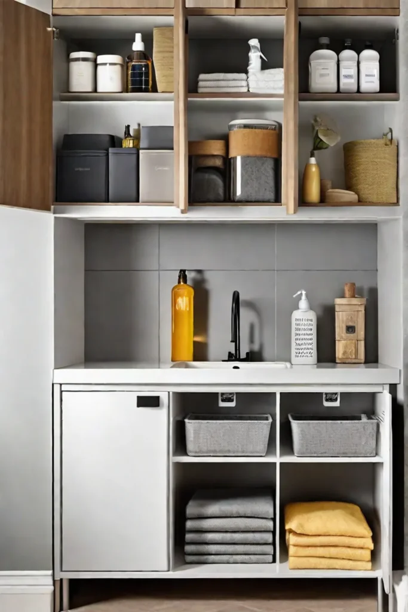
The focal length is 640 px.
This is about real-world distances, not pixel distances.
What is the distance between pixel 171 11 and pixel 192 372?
1357mm

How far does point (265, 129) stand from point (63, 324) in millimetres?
1101

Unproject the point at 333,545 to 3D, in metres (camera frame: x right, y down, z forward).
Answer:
(0.48, 0.90, 2.40)

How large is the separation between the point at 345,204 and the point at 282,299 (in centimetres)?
55

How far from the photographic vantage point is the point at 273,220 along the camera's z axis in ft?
8.30

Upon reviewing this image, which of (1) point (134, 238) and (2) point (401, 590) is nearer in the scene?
(2) point (401, 590)

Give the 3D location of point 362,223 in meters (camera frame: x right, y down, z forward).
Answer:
(0.70, -0.36, 2.81)

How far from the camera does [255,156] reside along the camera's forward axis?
247 centimetres

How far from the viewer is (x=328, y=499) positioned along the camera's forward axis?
2770 mm

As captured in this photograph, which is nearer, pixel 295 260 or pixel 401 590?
pixel 401 590

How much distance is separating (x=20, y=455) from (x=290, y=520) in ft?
3.51

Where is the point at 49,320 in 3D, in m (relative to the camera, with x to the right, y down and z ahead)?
(-0.59, 0.05, 2.43)

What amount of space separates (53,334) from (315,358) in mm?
1070

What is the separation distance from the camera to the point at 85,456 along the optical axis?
2398 millimetres

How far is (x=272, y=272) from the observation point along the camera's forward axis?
9.29ft

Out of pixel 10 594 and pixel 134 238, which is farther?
pixel 134 238

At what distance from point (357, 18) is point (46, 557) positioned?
7.73 feet

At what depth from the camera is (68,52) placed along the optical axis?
261 cm

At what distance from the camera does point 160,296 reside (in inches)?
112

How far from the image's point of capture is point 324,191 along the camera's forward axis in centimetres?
258

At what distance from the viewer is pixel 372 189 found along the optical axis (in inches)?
98.0
